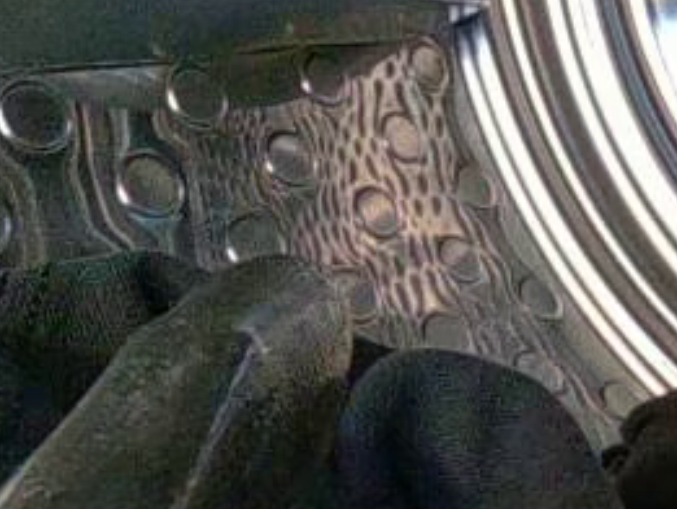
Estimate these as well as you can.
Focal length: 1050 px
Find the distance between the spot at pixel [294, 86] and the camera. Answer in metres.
Approx. 0.399 meters.
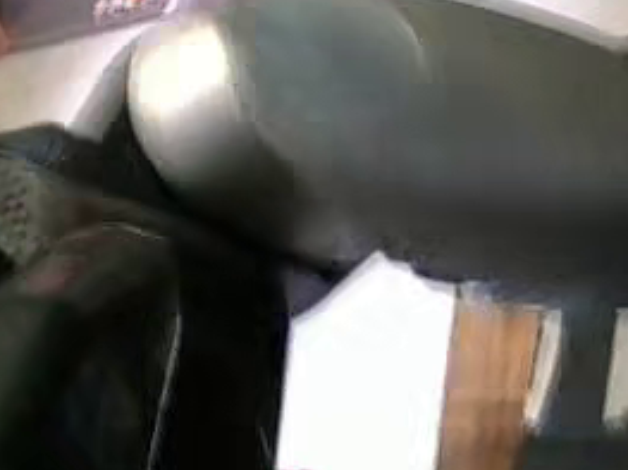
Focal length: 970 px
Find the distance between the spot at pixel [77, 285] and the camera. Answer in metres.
Approx. 0.083 meters.
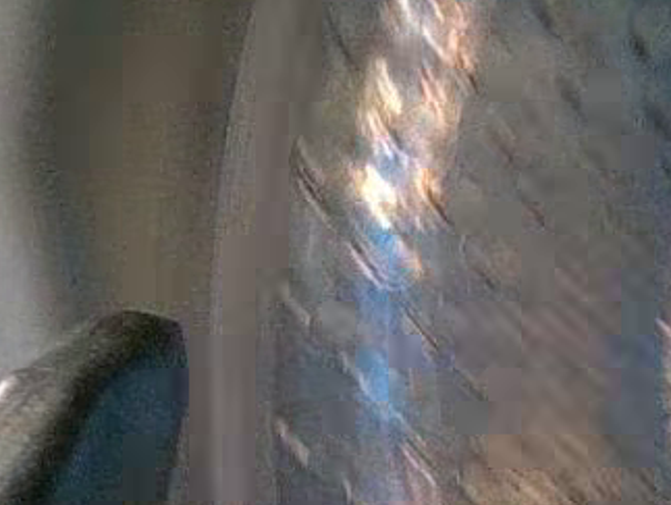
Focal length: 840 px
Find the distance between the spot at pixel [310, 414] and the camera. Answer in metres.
Approx. 0.337 meters.
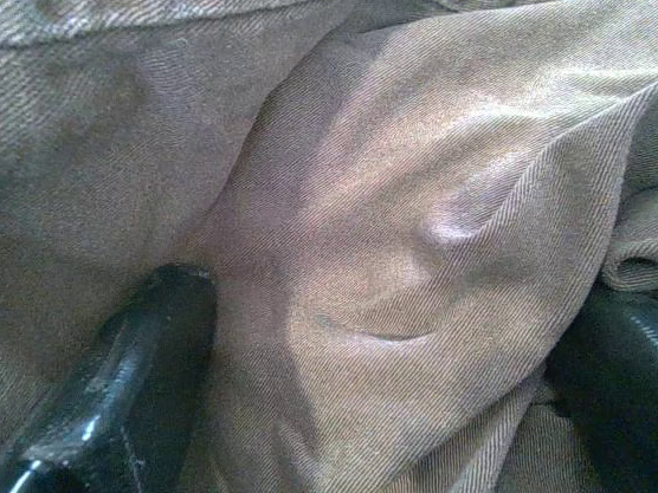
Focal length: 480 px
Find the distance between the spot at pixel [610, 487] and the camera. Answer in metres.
Approx. 0.076 meters.
